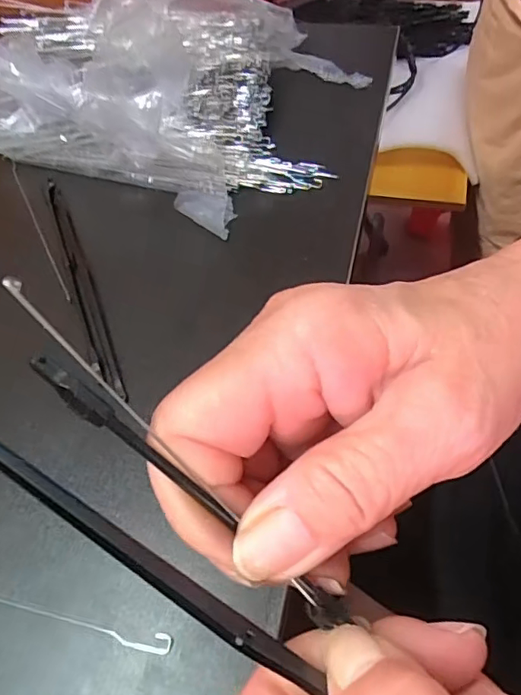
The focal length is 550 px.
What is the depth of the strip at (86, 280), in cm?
31.5
